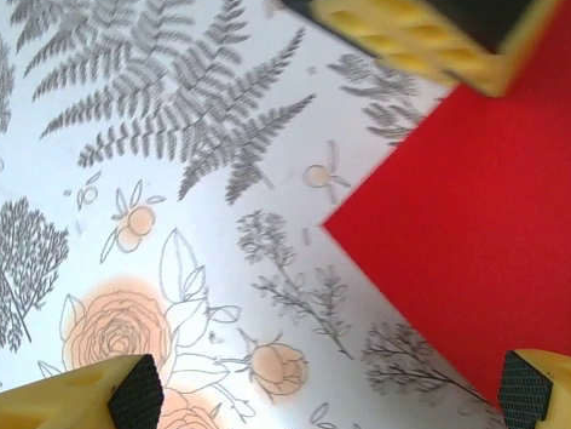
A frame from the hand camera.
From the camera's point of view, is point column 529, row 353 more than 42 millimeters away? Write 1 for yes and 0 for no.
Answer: 1
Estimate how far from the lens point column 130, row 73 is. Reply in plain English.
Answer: The camera is 193 millimeters from point column 130, row 73.
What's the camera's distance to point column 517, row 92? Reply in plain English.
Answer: Depth: 153 millimeters.
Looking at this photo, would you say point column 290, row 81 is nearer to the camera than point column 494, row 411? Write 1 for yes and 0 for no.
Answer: 0
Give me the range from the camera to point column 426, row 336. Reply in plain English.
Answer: Roughly 148 millimeters.
